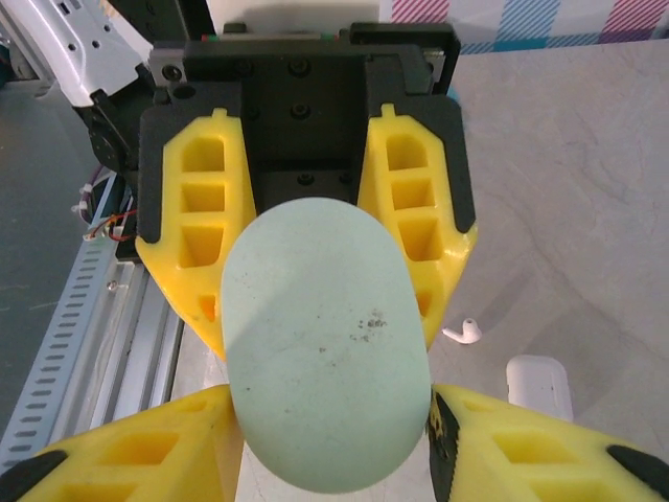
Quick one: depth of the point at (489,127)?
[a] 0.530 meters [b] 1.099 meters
a
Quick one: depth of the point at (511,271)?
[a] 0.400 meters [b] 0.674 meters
a
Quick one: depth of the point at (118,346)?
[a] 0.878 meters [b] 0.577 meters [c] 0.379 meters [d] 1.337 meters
c
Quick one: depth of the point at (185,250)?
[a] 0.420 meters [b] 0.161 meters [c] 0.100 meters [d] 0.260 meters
c
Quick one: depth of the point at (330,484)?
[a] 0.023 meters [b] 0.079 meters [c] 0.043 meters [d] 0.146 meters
b
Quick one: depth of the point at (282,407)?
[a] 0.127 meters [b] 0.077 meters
b
